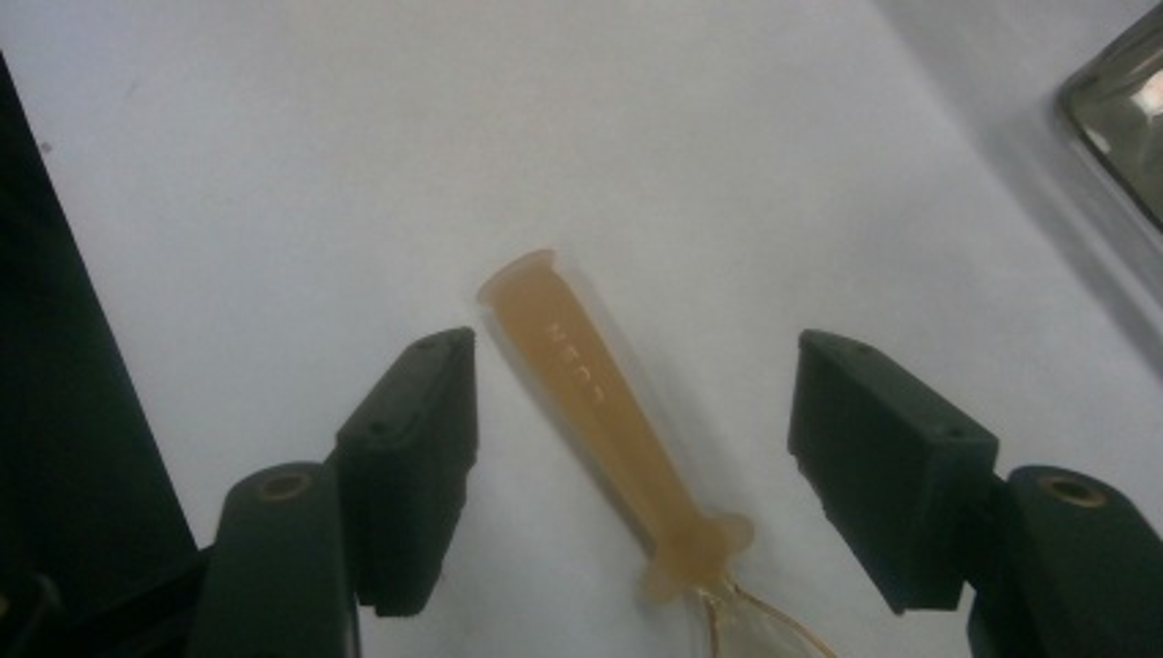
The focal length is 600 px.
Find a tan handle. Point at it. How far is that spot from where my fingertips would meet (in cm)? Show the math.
Where the fingertips would meet: at (627, 375), depth ≈ 11.2 cm
Tan handle: at (544, 319), depth ≈ 14.3 cm
Ahead = object depth − fingertip depth = 14.3 − 11.2 = 3.1 cm
Right of the fingertips ≈ -1.7 cm
Down from the fingertips ≈ -1.1 cm
Total distance = √(ahead² + right² + down²) = √(3.1² + (-1.7)² + (-1.1)²) = 3.7 cm
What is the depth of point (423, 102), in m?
0.161
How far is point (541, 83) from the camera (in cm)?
16.1
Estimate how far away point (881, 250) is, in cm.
15.0
